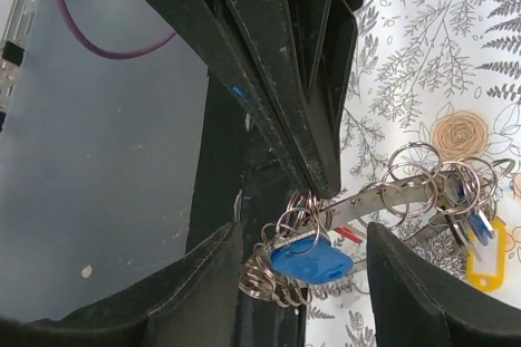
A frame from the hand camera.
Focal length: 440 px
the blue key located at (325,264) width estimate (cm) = 2.5
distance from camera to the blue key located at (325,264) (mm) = 168
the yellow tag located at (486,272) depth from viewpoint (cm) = 27.8
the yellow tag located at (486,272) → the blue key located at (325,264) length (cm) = 15.7
